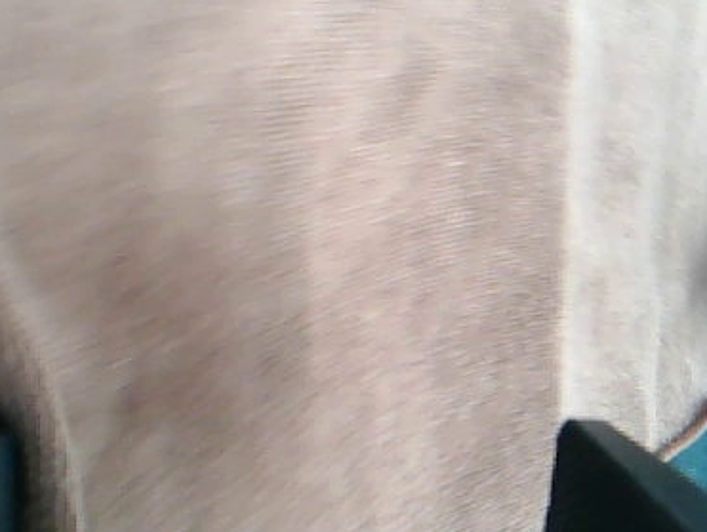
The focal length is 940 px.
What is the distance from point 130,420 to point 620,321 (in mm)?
173

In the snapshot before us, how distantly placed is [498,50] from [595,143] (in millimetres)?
54

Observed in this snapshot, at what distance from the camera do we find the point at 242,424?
14.8cm

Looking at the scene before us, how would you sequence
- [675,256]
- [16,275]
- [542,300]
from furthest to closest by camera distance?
1. [675,256]
2. [542,300]
3. [16,275]

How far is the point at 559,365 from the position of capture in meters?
0.238

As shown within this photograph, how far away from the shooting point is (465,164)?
0.193m

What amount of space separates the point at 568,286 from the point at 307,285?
10.1 centimetres

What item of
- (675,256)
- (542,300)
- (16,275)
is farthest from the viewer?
(675,256)

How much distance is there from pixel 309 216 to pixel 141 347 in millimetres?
39

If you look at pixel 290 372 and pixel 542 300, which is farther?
pixel 542 300

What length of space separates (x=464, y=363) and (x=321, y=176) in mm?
63

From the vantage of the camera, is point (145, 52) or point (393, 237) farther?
point (393, 237)

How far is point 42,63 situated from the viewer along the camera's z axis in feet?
0.367

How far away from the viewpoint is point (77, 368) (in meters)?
0.121

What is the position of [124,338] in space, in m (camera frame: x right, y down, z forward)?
(-0.031, 0.010, 0.127)

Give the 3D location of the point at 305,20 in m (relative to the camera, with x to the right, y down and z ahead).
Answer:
(-0.008, -0.039, 0.149)

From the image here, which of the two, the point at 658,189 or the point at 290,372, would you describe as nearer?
the point at 290,372

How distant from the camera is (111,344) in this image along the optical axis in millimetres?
125

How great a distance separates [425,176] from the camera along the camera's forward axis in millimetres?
182

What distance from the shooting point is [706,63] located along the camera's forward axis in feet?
0.992

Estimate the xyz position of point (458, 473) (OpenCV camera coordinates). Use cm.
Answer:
(2.2, 4.4, 20.2)

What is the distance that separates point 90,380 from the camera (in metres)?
0.123

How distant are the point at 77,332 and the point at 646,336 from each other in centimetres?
20.5
